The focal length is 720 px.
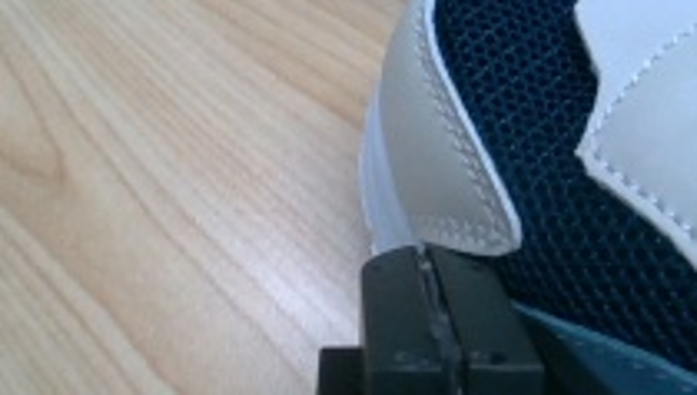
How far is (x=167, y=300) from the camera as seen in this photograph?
0.139 meters

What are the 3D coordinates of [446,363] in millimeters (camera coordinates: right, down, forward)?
(10, 17, 74)

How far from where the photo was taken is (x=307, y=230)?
0.480 ft

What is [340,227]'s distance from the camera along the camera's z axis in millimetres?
146

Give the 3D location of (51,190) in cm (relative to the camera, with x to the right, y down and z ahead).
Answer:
(-6.5, -0.1, 16.0)

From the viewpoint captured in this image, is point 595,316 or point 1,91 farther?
point 1,91

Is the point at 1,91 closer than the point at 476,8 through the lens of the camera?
No

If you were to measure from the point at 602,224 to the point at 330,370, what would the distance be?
38mm

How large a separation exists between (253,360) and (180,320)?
1.7 cm

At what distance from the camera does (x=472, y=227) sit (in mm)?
88

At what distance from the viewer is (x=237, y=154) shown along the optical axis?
0.529 feet

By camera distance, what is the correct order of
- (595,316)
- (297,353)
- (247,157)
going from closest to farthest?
(595,316)
(297,353)
(247,157)

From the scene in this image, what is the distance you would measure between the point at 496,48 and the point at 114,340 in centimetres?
8.8

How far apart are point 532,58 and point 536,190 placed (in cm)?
1.9

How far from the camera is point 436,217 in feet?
0.307

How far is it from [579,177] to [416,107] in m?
0.023

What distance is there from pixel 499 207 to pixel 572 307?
14 mm

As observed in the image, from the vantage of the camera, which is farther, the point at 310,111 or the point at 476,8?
the point at 310,111

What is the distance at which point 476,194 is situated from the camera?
8.5cm

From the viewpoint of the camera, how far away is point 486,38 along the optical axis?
0.309 ft

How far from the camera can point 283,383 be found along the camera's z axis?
12.5cm

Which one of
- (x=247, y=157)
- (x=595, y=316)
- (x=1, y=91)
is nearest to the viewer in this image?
(x=595, y=316)

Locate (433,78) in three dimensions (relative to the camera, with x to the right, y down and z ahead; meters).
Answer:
(0.010, -0.015, 0.090)
